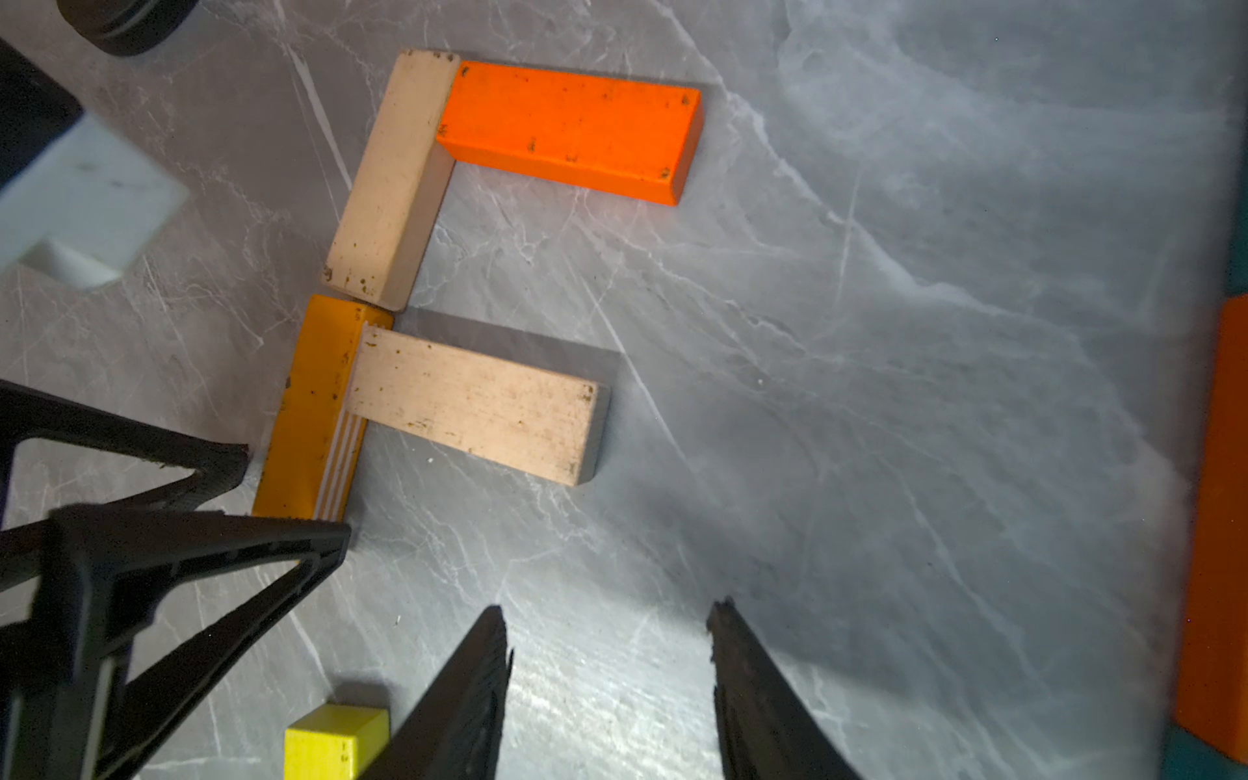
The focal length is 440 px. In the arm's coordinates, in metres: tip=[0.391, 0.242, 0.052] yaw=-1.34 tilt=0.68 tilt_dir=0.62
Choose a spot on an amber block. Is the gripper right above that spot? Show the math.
Amber block: at (311, 413)
Where the gripper would land: (649, 583)
Error right in the picture ≈ -0.119 m
Error up in the picture ≈ 0.048 m
Picture right, in the arm's axes = (cos(yaw), sin(yaw)) = (cos(-1.34), sin(-1.34)) = (0.229, -0.973)
Picture up, in the arm's axes = (-sin(yaw), cos(yaw)) = (0.973, 0.229)
Move = error right × picture right + error up × picture up = -0.119 × (0.229, -0.973) + 0.048 × (0.973, 0.229) = (0.019, 0.127) m
New position = tip + move = (0.391, 0.242) + (0.019, 0.127) = (0.410, 0.369) m
Length of the move = √(0.019² + 0.127²) = 0.128 m
Lined up (within 0.02 m)? 0.128 ≥ 0.02, so no
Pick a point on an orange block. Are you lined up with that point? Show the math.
Orange block: at (567, 128)
Where the gripper would land: (649, 583)
Error right in the picture ≈ -0.022 m
Error up in the picture ≈ 0.132 m
Picture right, in the arm's axes = (cos(yaw), sin(yaw)) = (cos(-1.34), sin(-1.34)) = (0.229, -0.973)
Picture up, in the arm's axes = (-sin(yaw), cos(yaw)) = (0.973, 0.229)
Move = error right × picture right + error up × picture up = -0.022 × (0.229, -0.973) + 0.132 × (0.973, 0.229) = (0.123, 0.052) m
New position = tip + move = (0.391, 0.242) + (0.123, 0.052) = (0.514, 0.294) m
Length of the move = √(0.123² + 0.052²) = 0.134 m
Lined up (within 0.02 m)? 0.134 ≥ 0.02, so no
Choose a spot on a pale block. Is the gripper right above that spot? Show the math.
Pale block: at (391, 182)
Where the gripper would land: (649, 583)
Error right in the picture ≈ -0.091 m
Error up in the picture ≈ 0.125 m
Picture right, in the arm's axes = (cos(yaw), sin(yaw)) = (cos(-1.34), sin(-1.34)) = (0.229, -0.973)
Picture up, in the arm's axes = (-sin(yaw), cos(yaw)) = (0.973, 0.229)
Move = error right × picture right + error up × picture up = -0.091 × (0.229, -0.973) + 0.125 × (0.973, 0.229) = (0.101, 0.117) m
New position = tip + move = (0.391, 0.242) + (0.101, 0.117) = (0.492, 0.359) m
Length of the move = √(0.101² + 0.117²) = 0.155 m
Lined up (within 0.02 m)? 0.155 ≥ 0.02, so no
